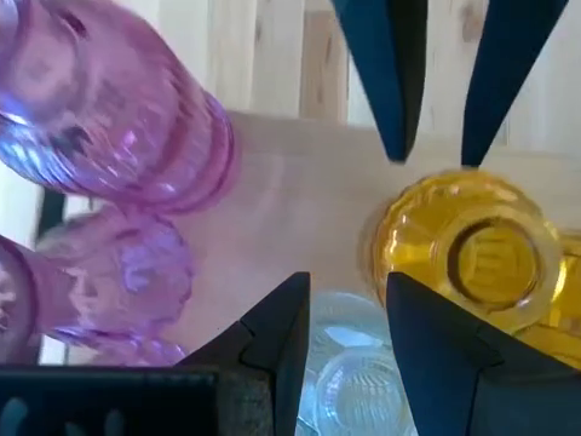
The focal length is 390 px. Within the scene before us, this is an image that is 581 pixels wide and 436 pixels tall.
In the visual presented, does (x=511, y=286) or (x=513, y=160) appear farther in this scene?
(x=513, y=160)

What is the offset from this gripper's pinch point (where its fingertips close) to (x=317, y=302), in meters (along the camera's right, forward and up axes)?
(-0.004, 0.088, -0.022)

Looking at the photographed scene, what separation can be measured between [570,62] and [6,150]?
41.6 cm

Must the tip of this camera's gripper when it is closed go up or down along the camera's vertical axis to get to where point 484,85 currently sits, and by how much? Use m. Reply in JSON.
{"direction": "up", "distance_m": 0.045}

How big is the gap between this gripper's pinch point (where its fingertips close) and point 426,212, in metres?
0.03

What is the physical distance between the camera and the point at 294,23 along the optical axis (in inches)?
14.14

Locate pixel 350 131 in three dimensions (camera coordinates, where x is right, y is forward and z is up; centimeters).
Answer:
(3.2, 20.3, 4.5)

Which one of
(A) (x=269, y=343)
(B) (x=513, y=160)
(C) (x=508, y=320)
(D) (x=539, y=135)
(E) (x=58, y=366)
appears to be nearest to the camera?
(E) (x=58, y=366)

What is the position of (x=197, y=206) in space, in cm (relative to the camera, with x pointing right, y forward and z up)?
(-4.5, 19.4, 0.6)

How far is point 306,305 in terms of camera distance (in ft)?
0.28

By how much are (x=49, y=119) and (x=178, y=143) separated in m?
0.04

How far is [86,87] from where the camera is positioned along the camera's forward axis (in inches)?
4.13

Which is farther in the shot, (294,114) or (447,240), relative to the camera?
(294,114)

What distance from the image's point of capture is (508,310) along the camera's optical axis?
102 mm

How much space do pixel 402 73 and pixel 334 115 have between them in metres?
0.28

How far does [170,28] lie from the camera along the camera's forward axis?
0.37 metres

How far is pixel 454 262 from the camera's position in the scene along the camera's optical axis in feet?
0.35

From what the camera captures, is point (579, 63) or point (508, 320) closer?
point (508, 320)

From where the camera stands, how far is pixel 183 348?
0.20m

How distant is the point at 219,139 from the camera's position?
0.556ft

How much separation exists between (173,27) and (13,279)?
33.5cm

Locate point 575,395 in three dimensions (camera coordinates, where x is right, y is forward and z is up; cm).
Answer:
(3.0, 3.9, -1.9)

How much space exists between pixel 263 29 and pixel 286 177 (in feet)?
0.72

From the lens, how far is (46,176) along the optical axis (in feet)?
0.38

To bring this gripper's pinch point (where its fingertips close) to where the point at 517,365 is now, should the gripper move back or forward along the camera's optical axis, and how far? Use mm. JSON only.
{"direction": "back", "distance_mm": 52}

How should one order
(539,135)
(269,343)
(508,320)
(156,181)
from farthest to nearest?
(539,135) > (156,181) > (508,320) > (269,343)

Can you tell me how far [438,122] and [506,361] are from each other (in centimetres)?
32.0
